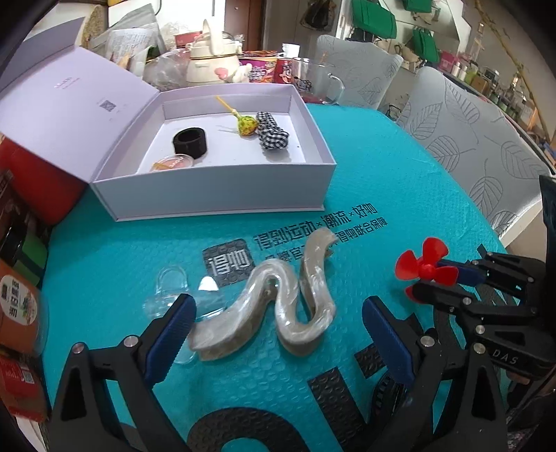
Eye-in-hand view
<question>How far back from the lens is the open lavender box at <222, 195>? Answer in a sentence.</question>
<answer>In this image, the depth of the open lavender box at <222, 195> is roughly 17.8 cm.</answer>
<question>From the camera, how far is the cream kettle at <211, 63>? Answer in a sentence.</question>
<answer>The estimated depth of the cream kettle at <211, 63> from the camera is 24.4 cm.</answer>
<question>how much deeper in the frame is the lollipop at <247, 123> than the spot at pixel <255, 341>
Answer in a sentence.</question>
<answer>Behind the spot at pixel <255, 341>, at a greater camera distance, sits the lollipop at <247, 123>, by 11.8 cm.</answer>
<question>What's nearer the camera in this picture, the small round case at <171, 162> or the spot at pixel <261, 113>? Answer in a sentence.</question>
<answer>For the small round case at <171, 162> versus the spot at pixel <261, 113>, closer to the camera is the small round case at <171, 162>.</answer>
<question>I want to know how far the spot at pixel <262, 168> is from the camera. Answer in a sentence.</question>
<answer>From the lens, the spot at pixel <262, 168> is about 15.9 cm away.</answer>
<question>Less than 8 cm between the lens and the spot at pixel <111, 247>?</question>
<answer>No.</answer>
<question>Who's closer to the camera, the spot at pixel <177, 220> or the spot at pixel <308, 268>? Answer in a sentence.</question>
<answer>Weighing the spot at pixel <177, 220> against the spot at pixel <308, 268> for camera distance, the nearer is the spot at pixel <308, 268>.</answer>
